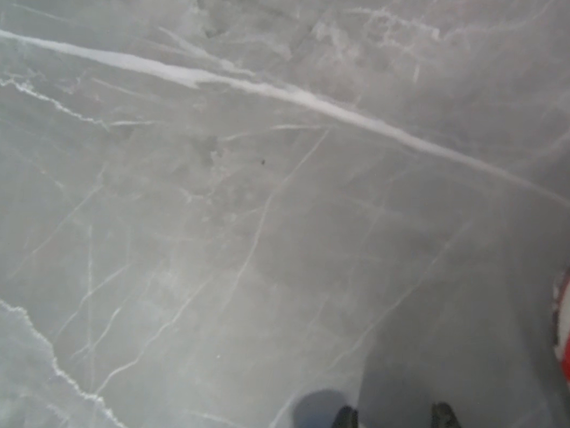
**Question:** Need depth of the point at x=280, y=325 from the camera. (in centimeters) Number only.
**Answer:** 11.1

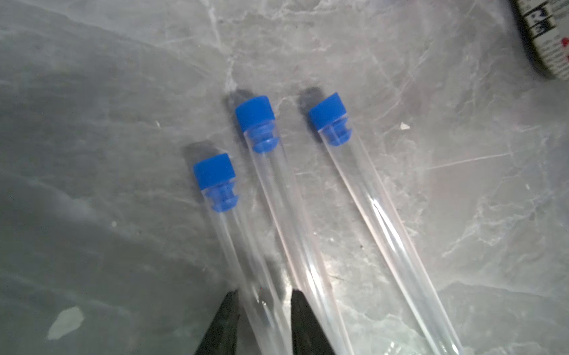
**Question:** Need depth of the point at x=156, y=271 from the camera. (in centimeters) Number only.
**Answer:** 9.0

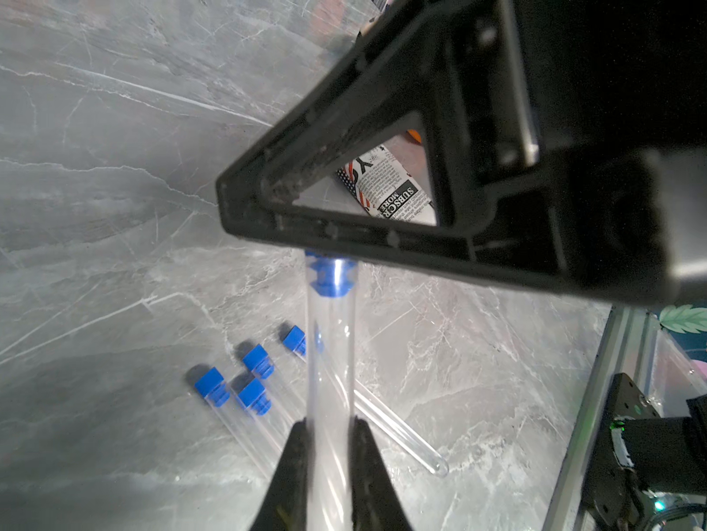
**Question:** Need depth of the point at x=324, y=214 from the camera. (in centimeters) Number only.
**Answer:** 6.9

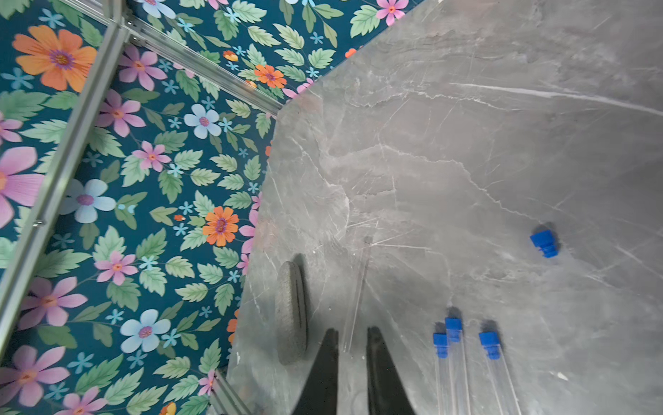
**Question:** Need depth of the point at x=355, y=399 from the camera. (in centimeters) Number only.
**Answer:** 32.2

